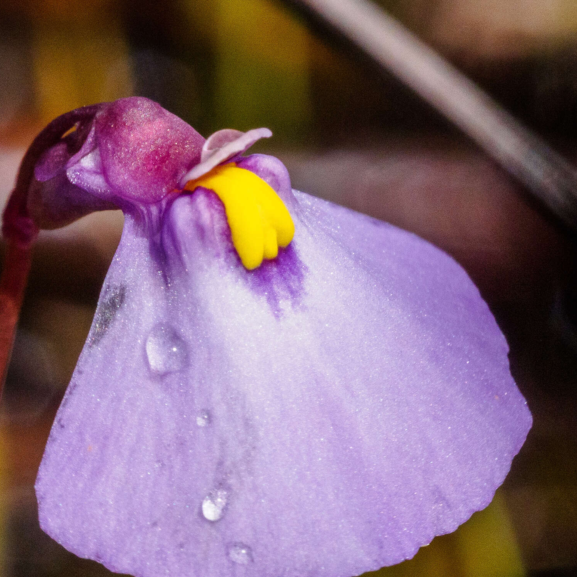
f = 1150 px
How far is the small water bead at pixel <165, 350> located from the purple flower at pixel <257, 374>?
0.1 inches.
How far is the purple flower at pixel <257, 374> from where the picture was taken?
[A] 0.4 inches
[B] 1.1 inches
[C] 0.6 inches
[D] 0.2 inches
[B]
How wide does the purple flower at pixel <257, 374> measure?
0.4 inches.
